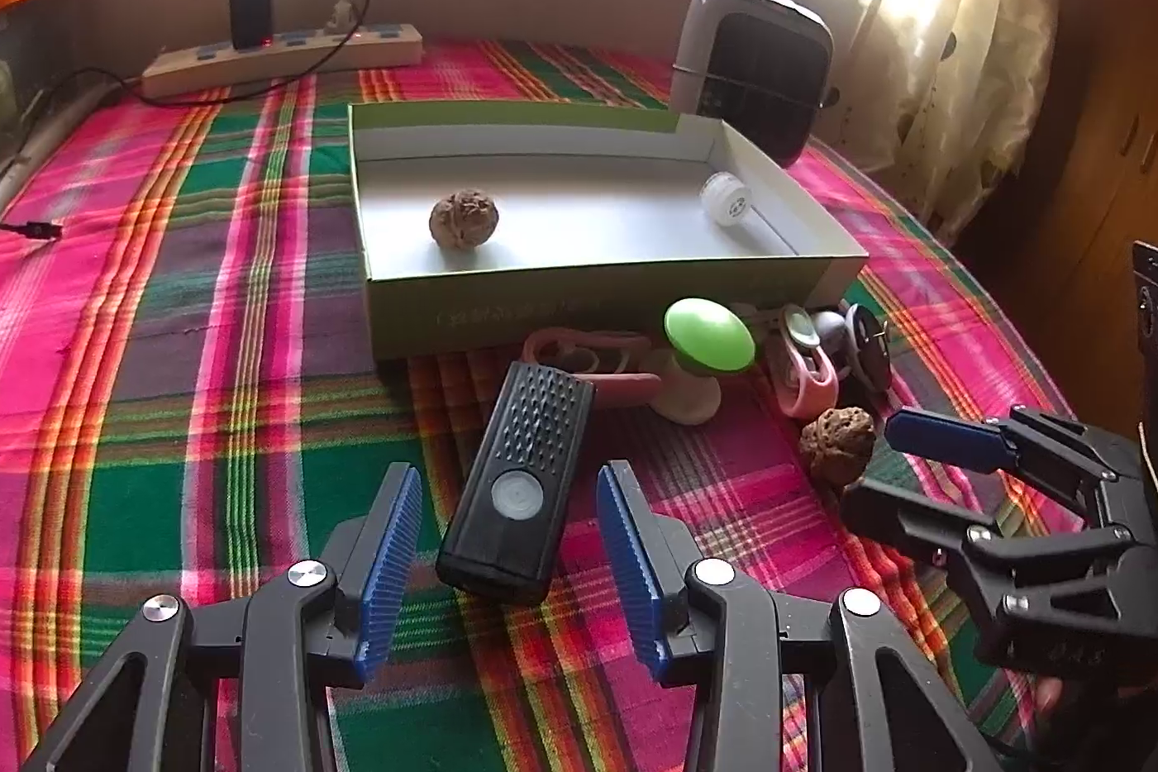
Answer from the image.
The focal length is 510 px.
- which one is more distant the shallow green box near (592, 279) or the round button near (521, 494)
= shallow green box
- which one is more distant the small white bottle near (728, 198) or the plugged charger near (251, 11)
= plugged charger
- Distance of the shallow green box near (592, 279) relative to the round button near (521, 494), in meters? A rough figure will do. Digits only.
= 0.08
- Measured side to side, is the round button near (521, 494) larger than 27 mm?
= no
